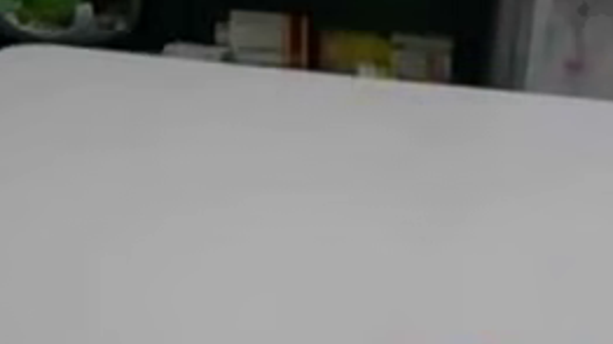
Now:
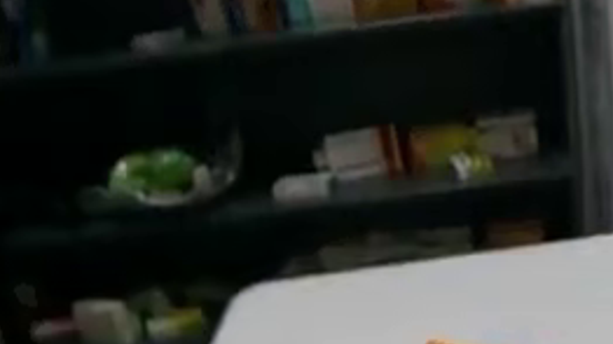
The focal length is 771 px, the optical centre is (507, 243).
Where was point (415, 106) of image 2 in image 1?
[334, 3]
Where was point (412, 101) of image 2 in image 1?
out of view
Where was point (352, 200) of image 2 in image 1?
hidden
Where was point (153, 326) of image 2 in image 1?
hidden
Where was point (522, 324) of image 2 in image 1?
[302, 128]
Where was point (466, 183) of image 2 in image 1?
hidden
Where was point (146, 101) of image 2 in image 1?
out of view
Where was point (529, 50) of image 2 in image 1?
out of view
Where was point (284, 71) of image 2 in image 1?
out of view
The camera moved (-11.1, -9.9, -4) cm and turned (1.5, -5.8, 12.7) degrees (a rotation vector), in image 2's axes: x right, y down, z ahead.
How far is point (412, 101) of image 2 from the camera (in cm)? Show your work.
Same point in image 1: out of view, so can't triangulate
Estimated depth ~ 197.3 cm
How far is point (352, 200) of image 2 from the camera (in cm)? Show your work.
Same point in image 1: hidden, so can't triangulate
Estimated depth ~ 177.2 cm
